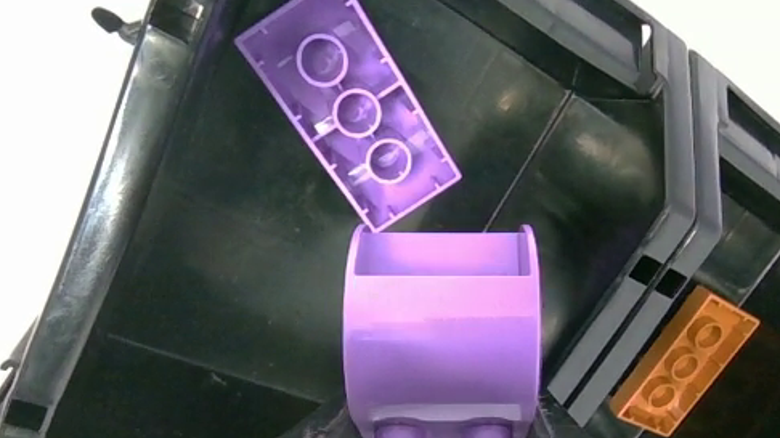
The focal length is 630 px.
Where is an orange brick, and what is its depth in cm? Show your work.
Location: (703, 337)
Edge pixels: (634, 424), (730, 303)
Apparent span = √((730 − 634)² + (424 − 303)²) = 154 px
Physical span ≈ 6.5 cm
Distance = focal length × physical span ÷ apparent span = 630 × 6.5 ÷ 154 = 26.6 cm
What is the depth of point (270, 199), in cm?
19.8
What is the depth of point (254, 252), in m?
0.205
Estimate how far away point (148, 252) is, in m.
0.196
